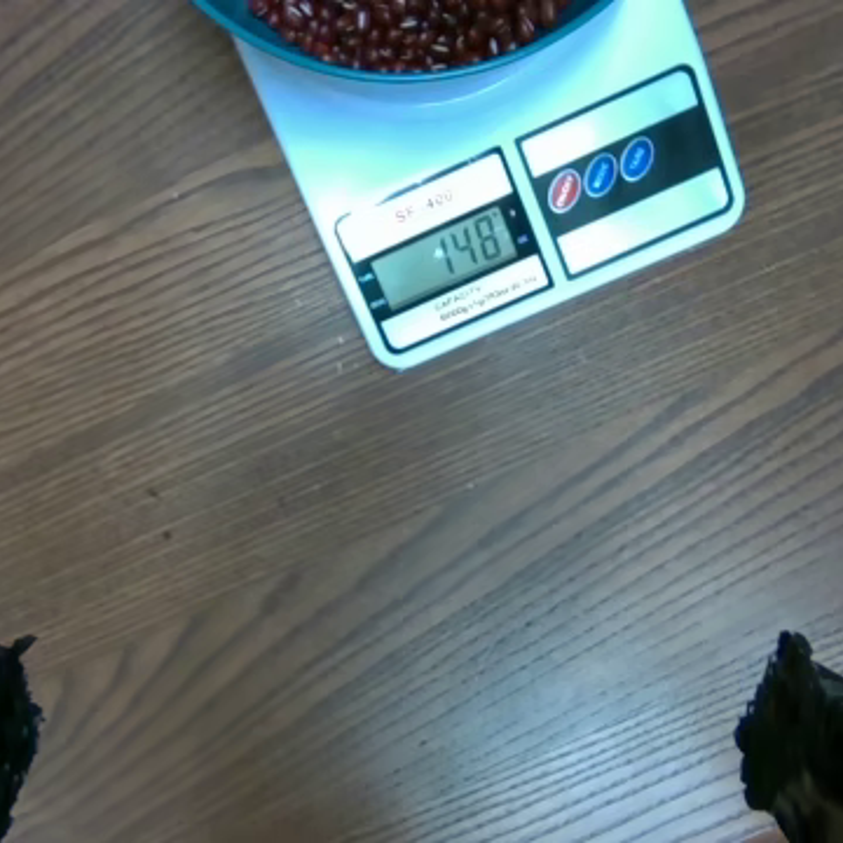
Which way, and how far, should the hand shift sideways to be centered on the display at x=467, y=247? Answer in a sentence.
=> To be in line with the display at x=467, y=247, the fingertips should slide 24 mm to the right.
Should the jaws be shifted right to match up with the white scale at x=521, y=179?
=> Yes
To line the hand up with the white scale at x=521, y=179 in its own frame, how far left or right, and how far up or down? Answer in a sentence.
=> In gripper coordinates, pointing the fingers straight at the white scale at x=521, y=179 calls for a shift of 43 mm to the right and 30 mm up.
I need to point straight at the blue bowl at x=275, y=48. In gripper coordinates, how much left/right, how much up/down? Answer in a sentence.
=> The alignment correction needed for the blue bowl at x=275, y=48 in the gripper's own frame is 40 mm to the left and 74 mm up.
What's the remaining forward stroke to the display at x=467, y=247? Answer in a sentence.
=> The axial distance from the jaws to the display at x=467, y=247 is 218 mm.
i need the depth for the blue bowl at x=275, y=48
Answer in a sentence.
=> Along the camera's viewing axis, the blue bowl at x=275, y=48 is 233 mm out.
